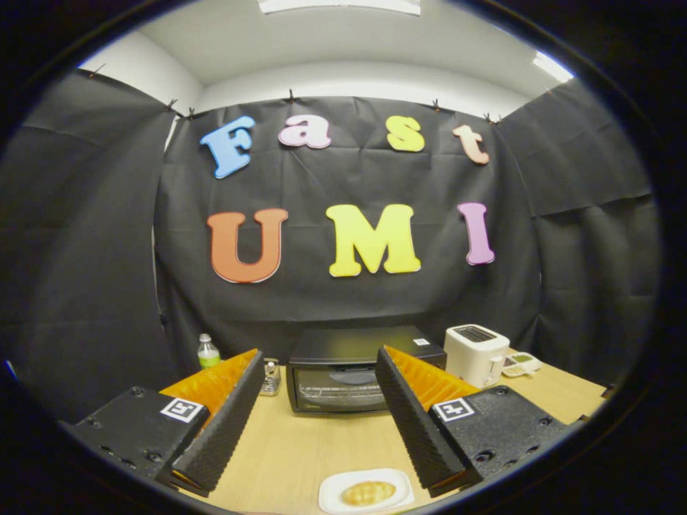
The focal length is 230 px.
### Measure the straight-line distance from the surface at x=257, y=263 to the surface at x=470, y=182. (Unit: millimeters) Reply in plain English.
It comes to 1040mm.

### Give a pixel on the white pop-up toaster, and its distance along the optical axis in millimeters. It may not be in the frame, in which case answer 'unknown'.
x=475, y=352, 456mm

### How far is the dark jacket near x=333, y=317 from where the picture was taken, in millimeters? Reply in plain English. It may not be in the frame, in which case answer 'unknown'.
unknown

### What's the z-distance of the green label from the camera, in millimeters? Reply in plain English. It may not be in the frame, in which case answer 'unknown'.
Approximately 459mm.

